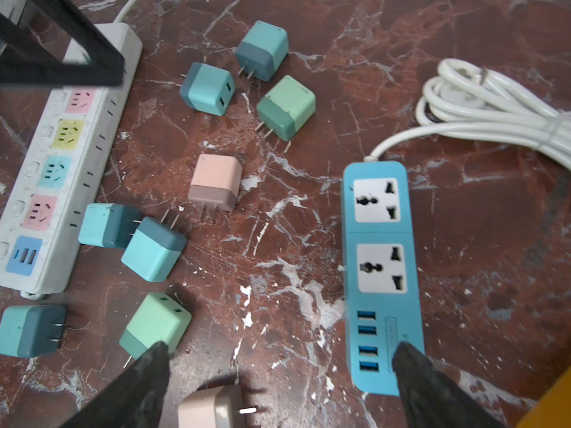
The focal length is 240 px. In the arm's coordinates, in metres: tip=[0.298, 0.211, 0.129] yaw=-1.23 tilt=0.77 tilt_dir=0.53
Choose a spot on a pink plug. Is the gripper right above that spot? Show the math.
Pink plug: at (211, 407)
Spot straight below the gripper: (305, 319)
Error right in the image ≈ -0.070 m
Error up in the image ≈ -0.058 m
Image right, in the arm's axes = (cos(yaw), sin(yaw)) = (cos(-1.23), sin(-1.23)) = (0.334, -0.942)
Image up, in the arm's axes = (-sin(yaw), cos(yaw)) = (0.942, 0.334)
Move = error right × image right + error up × image up = -0.070 × (0.334, -0.942) + (-0.058) × (0.942, 0.334) = (-0.078, 0.047) m
New position = tip + move = (0.298, 0.211) + (-0.078, 0.047) = (0.220, 0.258) m
Length of the move = √((-0.078)² + 0.047²) = 0.091 m
Lined up (within 0.02 m)? 0.091 ≥ 0.02, so no
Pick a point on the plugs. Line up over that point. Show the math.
Plugs: at (155, 248)
Spot straight below the gripper: (305, 319)
Error right in the image ≈ -0.134 m
Error up in the image ≈ 0.056 m
Image right, in the arm's axes = (cos(yaw), sin(yaw)) = (cos(-1.23), sin(-1.23)) = (0.334, -0.942)
Image up, in the arm's axes = (-sin(yaw), cos(yaw)) = (0.942, 0.334)
Move = error right × image right + error up × image up = -0.134 × (0.334, -0.942) + 0.056 × (0.942, 0.334) = (0.008, 0.145) m
New position = tip + move = (0.298, 0.211) + (0.008, 0.145) = (0.306, 0.356) m
Length of the move = √(0.008² + 0.145²) = 0.145 m
Lined up before the move (within 0.02 m)? 0.145 ≥ 0.02, so no
